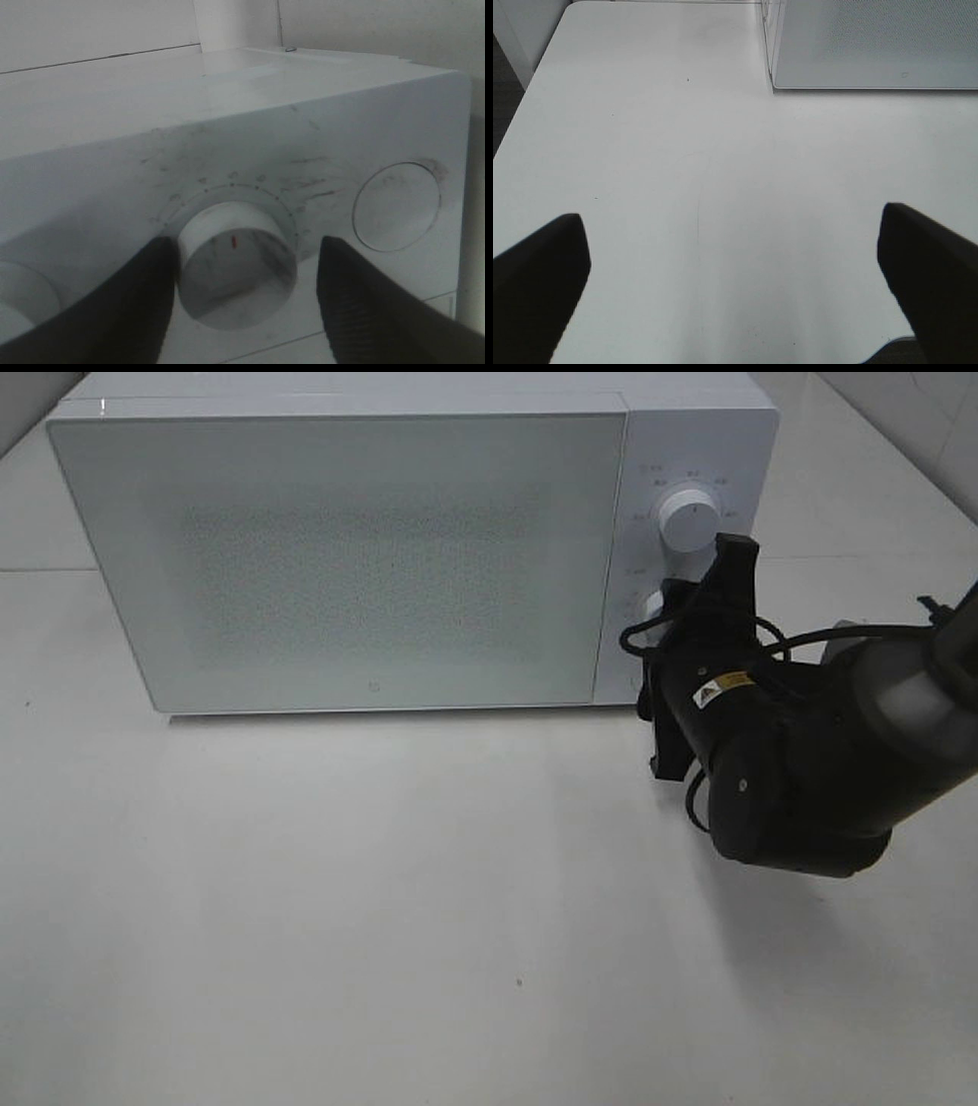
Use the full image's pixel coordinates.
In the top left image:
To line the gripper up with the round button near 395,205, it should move 56 millimetres to the right and 10 millimetres up.
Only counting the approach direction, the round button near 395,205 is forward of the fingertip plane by 21 millimetres.
